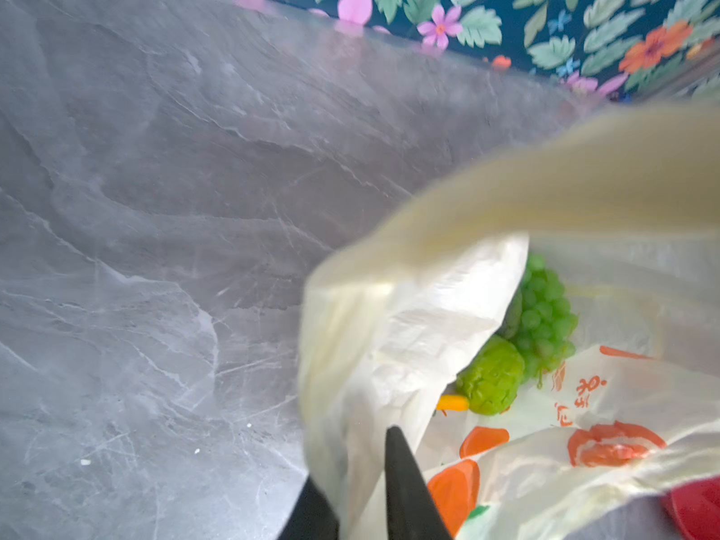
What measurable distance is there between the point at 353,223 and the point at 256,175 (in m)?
0.104

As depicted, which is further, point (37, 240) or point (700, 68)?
point (700, 68)

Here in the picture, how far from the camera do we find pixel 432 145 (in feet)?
1.237

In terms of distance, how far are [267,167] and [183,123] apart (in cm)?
8.0

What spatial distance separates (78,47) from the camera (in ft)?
0.879

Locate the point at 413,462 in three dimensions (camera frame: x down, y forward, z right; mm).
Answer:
(43, 71, 13)

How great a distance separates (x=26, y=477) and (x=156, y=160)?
23.3 cm

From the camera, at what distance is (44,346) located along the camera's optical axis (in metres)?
0.220

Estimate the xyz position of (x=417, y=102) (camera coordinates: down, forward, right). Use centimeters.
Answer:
(-19.9, 38.4, 7.3)

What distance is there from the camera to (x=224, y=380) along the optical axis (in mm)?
252

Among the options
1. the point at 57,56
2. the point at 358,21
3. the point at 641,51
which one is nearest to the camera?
the point at 57,56

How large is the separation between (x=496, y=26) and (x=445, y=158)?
208mm

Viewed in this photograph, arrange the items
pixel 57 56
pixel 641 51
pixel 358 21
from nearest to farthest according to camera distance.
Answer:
1. pixel 57 56
2. pixel 358 21
3. pixel 641 51

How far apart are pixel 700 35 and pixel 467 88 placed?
1.328ft

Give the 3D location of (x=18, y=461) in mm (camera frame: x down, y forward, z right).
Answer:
(119, 204, -227)

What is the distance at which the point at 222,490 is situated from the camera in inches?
9.32

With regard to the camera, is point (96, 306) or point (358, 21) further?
point (358, 21)

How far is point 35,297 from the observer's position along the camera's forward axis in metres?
0.224

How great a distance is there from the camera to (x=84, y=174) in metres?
0.250

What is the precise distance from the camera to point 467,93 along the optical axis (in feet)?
1.368

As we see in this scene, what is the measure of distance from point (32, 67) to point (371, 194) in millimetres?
302

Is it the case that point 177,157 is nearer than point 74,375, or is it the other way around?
point 74,375

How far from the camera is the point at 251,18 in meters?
0.330
